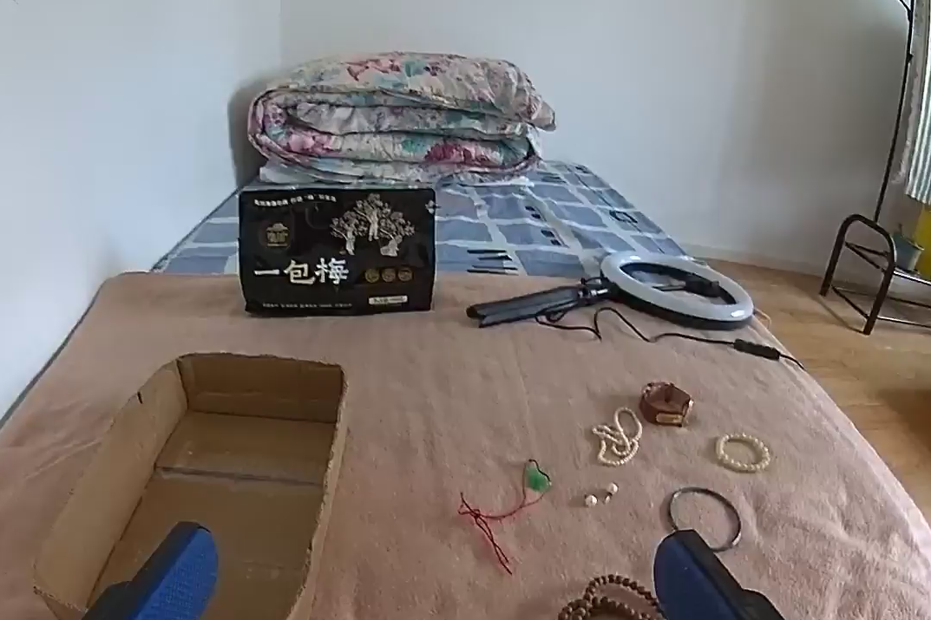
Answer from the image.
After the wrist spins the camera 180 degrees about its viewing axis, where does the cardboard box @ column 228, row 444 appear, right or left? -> Right.
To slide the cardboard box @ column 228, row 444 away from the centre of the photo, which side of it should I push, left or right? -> Right.
